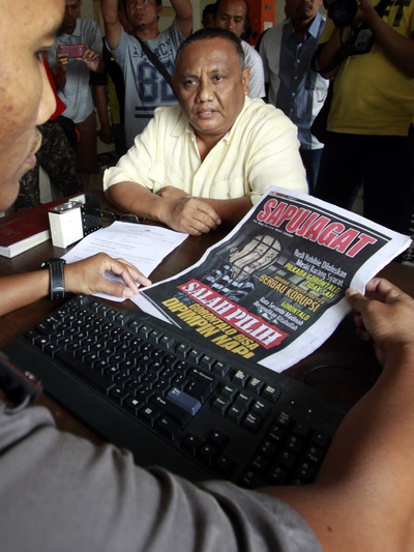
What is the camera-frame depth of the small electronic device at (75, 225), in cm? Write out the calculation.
Edge pixels: (49, 234), (99, 211)
Physical size across the view ≈ 13.3 cm
Size in pixels = √((99 − 49)² + (234 − 211)²) = 55 px
Focal length ≈ 410 px
Depth = focal length × physical size / size in pixels = 410 × 13.3 / 55 = 99.1 cm
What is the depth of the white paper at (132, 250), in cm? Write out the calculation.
Edge pixels: (62, 257), (187, 235)
Physical size across the view ≈ 30.0 cm
Size in pixels = √((187 − 62)² + (257 − 235)²) = 127 px
Depth = focal length × physical size / size in pixels = 410 × 30.0 / 127 = 96.9 cm
